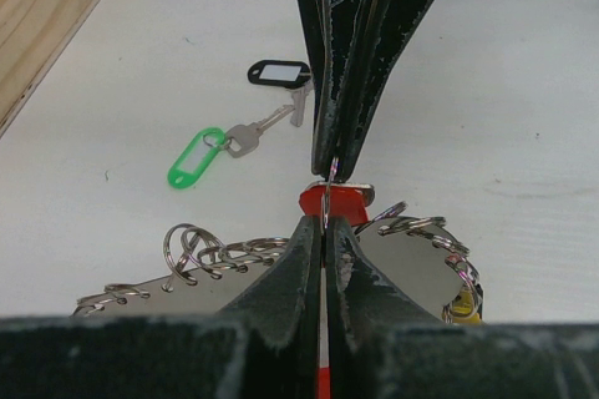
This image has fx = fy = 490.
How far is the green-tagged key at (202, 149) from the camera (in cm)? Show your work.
Real span ≈ 4.9 cm
Edge pixels: (173, 188), (219, 128)
Span in the image = √((219 - 173)² + (188 - 128)²) = 76 px
Depth = focal length · real span / span in the image = 490 · 4.9 / 76 = 31.6 cm
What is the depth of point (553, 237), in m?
0.23
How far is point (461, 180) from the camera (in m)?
0.26
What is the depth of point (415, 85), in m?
0.32
